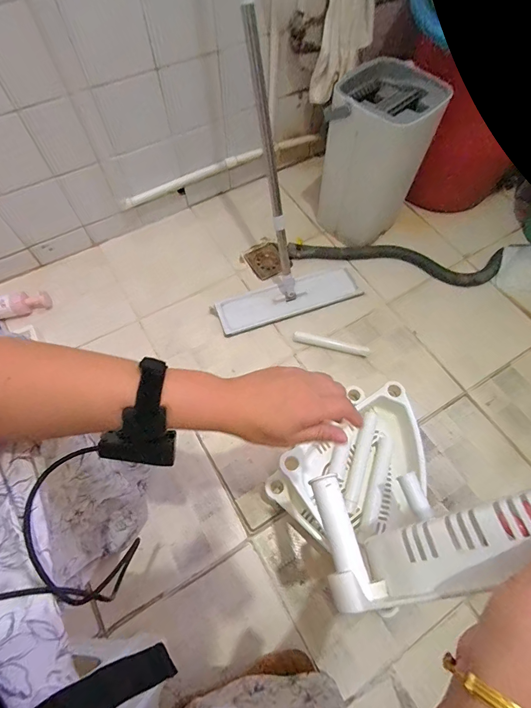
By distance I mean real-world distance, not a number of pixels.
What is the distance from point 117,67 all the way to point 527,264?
1182 mm

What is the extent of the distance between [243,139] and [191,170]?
0.578 feet

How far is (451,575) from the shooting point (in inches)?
10.97

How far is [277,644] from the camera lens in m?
0.652

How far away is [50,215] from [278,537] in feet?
3.252

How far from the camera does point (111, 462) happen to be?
0.523 meters

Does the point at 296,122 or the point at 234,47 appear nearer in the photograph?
the point at 234,47

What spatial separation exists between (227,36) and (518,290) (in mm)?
1003

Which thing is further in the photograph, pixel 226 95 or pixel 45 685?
pixel 226 95

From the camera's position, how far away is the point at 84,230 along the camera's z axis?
1.052 metres

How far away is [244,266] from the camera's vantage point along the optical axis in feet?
3.510

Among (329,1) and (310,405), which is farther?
(329,1)

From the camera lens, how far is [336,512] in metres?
0.355

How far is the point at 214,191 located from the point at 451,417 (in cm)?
95.8

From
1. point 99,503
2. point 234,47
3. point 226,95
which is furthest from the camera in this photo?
point 226,95

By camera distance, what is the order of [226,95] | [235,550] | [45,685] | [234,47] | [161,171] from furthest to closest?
[161,171], [226,95], [234,47], [235,550], [45,685]

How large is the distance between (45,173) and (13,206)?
0.390 feet

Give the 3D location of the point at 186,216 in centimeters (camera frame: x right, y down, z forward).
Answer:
(-25.7, -44.8, 118.0)

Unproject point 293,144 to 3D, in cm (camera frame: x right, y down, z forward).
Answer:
(9.1, -68.2, 117.9)

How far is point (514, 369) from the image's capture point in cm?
92.8

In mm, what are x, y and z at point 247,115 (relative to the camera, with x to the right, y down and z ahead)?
(-49, -662, 1001)

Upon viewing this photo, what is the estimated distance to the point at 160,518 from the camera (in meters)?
0.749

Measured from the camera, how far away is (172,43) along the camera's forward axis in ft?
2.610
